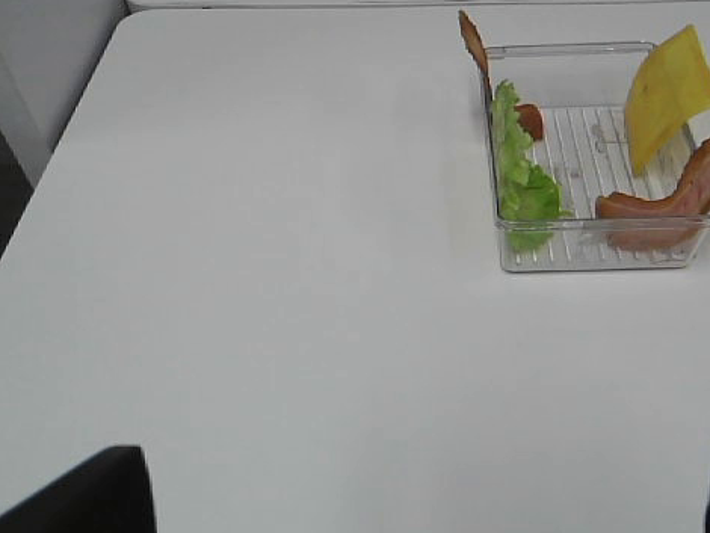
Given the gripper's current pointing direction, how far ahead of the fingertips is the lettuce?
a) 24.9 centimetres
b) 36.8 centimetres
b) 36.8 centimetres
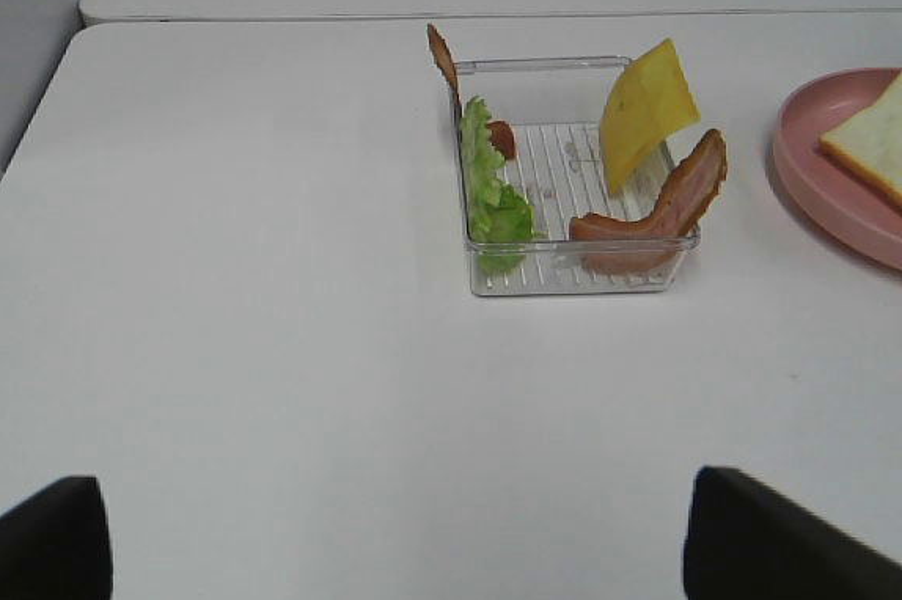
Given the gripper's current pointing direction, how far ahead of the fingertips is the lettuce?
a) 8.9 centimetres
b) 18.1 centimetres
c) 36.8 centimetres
c) 36.8 centimetres
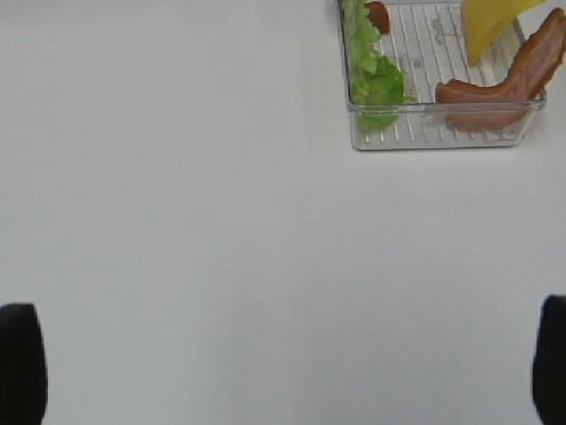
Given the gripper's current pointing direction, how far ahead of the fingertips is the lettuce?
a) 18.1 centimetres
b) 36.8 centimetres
b) 36.8 centimetres
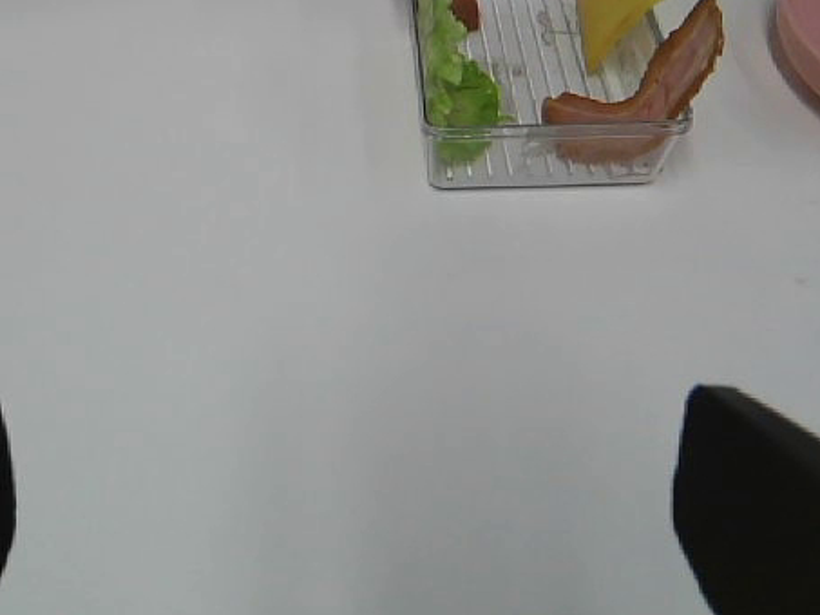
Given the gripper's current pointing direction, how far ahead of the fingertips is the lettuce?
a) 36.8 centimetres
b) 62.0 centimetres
a) 36.8 centimetres
